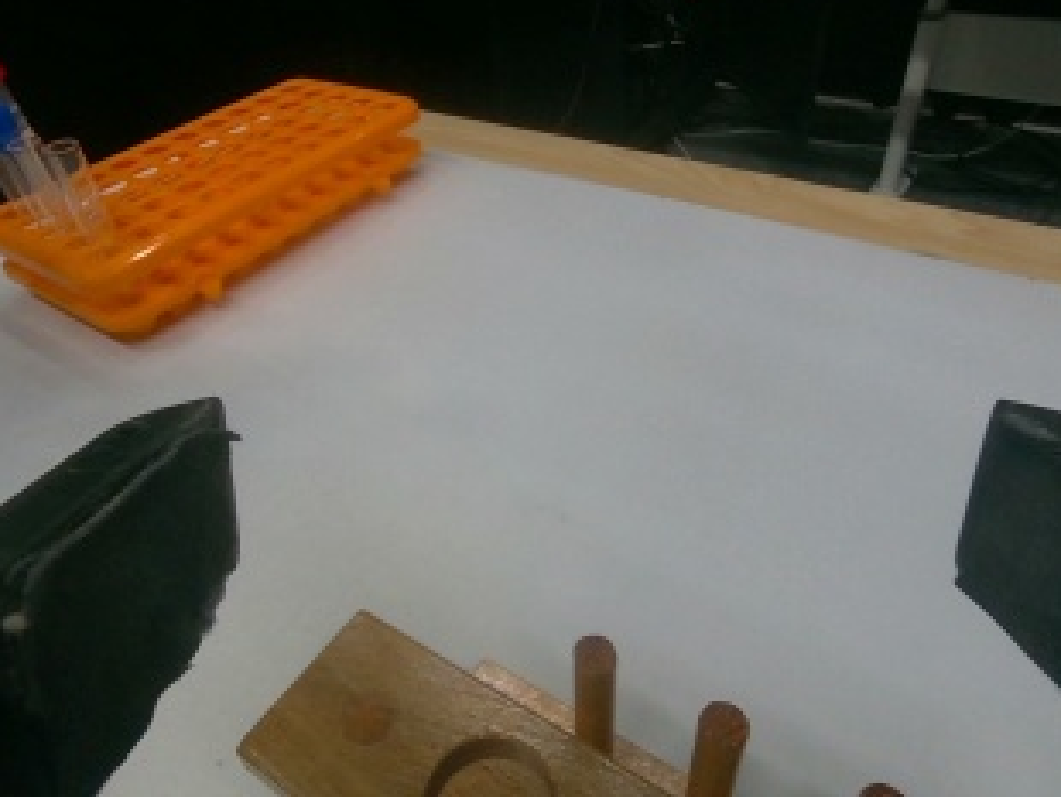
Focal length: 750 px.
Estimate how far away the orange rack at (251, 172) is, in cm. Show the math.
Actual size ≈ 24.2 cm
Opposite edges: (30, 289), (414, 117)
Size in the image = √((414 - 30)² + (289 - 117)²) = 421 px
Distance = focal length · actual size / size in the image = 750 · 24.2 / 421 = 43.1 cm
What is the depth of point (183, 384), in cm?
35.5
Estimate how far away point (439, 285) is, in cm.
40.3
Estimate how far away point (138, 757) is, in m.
0.220
